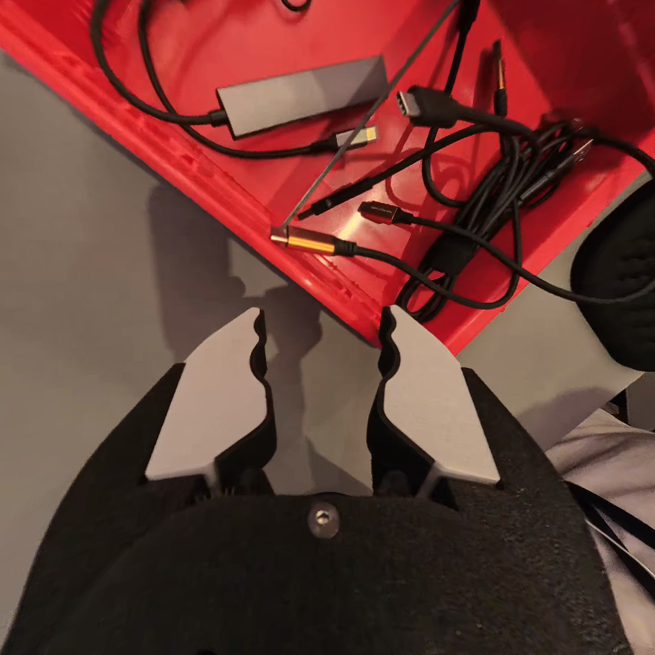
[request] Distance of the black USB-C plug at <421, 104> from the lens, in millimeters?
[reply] About 93 millimeters
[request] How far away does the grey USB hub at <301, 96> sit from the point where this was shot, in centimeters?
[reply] About 15.1 centimeters
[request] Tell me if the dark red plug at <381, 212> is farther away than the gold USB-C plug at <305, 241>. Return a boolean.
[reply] True
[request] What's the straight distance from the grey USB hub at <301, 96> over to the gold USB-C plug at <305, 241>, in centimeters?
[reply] About 9.7 centimeters
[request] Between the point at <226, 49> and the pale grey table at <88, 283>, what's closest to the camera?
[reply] The point at <226, 49>
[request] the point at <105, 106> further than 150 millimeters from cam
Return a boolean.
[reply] False
